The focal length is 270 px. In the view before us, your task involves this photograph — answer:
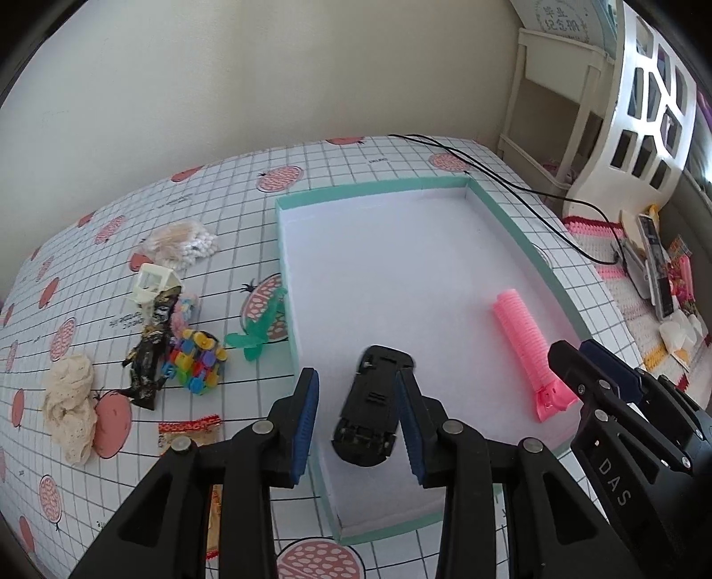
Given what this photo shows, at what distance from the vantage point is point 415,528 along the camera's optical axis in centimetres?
10.8

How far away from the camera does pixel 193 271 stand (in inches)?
9.73

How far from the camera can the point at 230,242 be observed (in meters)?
0.269

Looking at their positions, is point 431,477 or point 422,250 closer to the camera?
point 431,477

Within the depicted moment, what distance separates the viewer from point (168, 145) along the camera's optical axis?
37.6 cm

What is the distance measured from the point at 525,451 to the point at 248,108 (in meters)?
0.563

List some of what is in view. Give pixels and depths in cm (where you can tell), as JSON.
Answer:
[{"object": "snack packet", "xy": [191, 430], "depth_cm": 14.7}, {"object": "black cable", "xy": [511, 187]}, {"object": "colourful block cube", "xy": [197, 360], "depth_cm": 16.2}, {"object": "white toy house", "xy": [153, 280], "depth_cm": 20.8}, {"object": "pink hair roller", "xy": [530, 351], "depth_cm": 16.9}, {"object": "cream cloth", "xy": [71, 401]}]

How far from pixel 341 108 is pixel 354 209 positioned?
0.952 feet

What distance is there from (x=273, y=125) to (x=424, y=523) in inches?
22.76

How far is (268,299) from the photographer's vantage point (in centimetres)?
22.6

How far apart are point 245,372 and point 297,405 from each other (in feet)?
0.396

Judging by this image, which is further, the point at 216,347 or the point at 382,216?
the point at 382,216

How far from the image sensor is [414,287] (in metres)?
0.226

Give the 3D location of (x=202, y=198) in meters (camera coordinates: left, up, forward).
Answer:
(0.219, 0.155, 0.326)

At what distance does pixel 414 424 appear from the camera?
0.267 ft

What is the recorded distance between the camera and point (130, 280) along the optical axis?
245mm

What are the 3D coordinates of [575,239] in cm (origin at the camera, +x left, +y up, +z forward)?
(-30.7, 9.3, 28.0)

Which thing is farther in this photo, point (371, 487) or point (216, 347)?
point (216, 347)
